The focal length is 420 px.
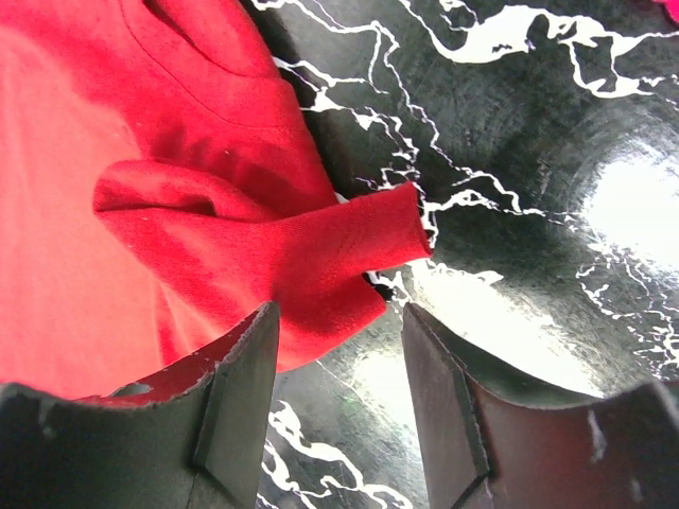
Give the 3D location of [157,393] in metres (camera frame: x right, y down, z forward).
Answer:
(-0.032, 0.023, 0.071)

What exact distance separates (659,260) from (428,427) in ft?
0.330

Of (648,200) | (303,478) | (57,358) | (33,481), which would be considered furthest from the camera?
(57,358)

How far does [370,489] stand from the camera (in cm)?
23.1

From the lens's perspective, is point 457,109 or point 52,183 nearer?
point 457,109

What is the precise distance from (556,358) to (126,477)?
6.25 inches

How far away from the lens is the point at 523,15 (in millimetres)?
135

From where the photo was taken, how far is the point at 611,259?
145 mm

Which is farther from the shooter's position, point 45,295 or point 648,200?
point 45,295

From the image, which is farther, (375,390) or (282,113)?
(375,390)

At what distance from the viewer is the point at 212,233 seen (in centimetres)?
15.5

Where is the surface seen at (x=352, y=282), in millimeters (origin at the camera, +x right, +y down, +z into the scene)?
(4, 10, 178)

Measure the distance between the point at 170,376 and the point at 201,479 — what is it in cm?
2.2

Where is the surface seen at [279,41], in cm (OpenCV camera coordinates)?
(-2.7, -9.2, 17.5)

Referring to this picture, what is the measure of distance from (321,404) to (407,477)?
5.8 centimetres

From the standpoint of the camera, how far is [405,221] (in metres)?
0.164

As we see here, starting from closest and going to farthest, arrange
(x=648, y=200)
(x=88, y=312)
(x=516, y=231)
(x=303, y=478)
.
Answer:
1. (x=648, y=200)
2. (x=516, y=231)
3. (x=303, y=478)
4. (x=88, y=312)

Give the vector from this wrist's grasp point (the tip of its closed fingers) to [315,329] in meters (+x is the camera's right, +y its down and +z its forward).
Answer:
(-0.010, 0.010, 0.024)

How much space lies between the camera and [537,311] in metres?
0.162

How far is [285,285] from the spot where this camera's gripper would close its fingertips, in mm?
26

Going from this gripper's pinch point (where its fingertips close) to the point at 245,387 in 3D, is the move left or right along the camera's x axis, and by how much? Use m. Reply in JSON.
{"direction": "left", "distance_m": 0.022}

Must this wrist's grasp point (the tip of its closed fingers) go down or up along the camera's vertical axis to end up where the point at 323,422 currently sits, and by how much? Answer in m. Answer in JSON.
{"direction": "down", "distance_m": 0.072}

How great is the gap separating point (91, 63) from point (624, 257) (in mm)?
254

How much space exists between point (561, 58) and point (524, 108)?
1.8cm

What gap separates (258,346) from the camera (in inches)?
4.47

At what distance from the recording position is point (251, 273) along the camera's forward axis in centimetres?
15.8

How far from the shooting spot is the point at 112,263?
270 mm
